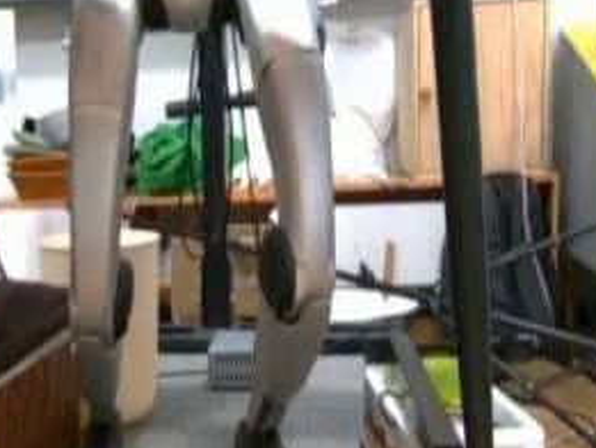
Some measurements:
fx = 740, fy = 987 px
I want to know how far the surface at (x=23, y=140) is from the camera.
2.353 m
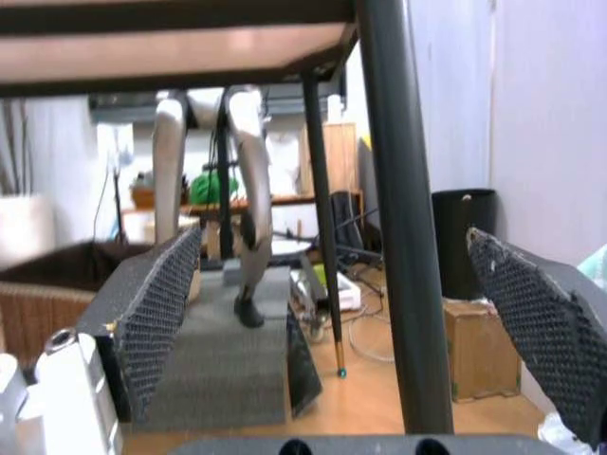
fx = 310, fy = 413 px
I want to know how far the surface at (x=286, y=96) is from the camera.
2.381 m
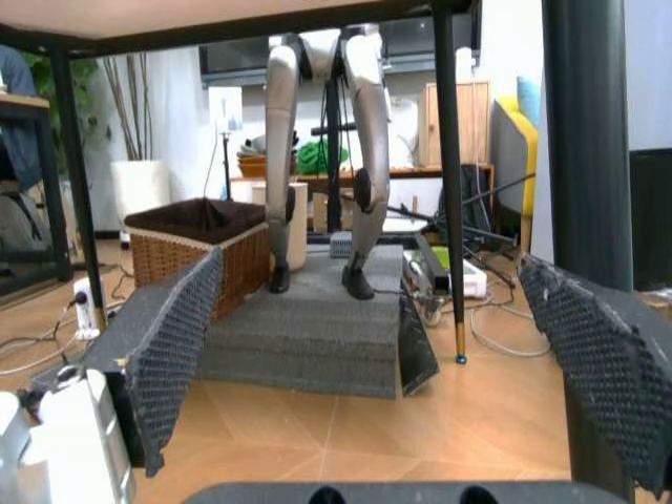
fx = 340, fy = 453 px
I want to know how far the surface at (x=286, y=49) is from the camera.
1.005 m
